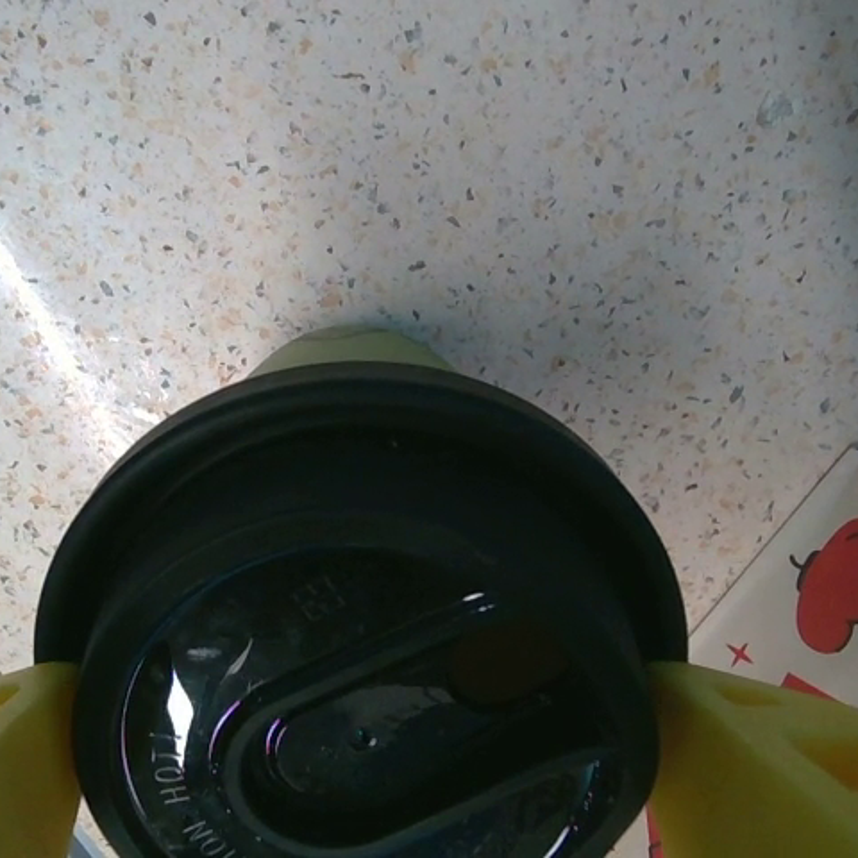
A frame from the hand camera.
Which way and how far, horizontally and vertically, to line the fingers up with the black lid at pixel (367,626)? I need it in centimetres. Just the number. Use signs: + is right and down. [+0.0, -1.8]
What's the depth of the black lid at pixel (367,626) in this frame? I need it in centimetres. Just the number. 7.9
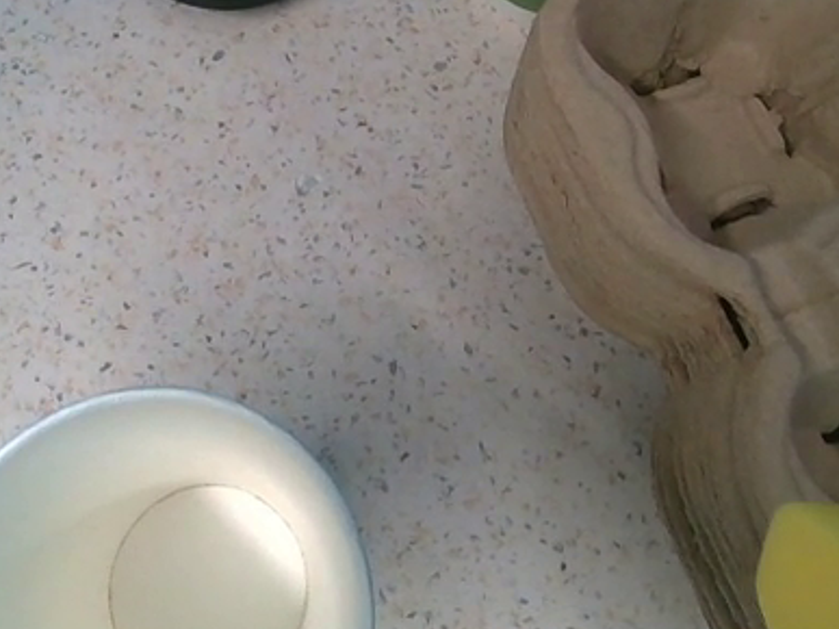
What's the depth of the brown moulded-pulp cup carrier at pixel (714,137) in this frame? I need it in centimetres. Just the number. 24.9
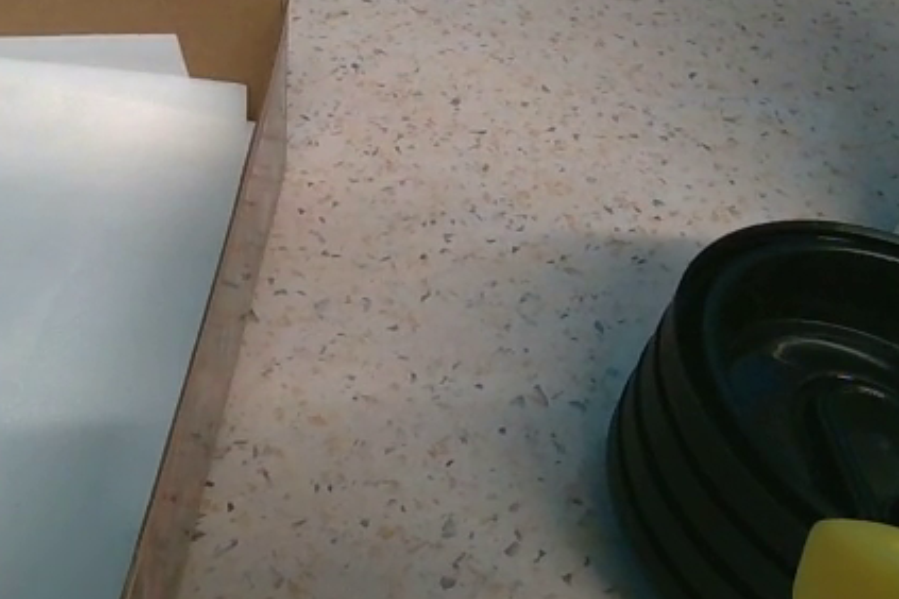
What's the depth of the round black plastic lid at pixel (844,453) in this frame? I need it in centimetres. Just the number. 15.0
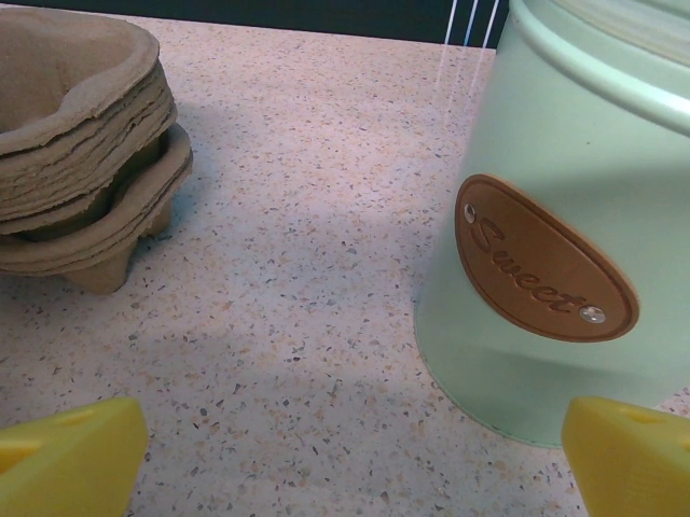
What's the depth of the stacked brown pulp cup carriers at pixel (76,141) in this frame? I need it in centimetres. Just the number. 13.5
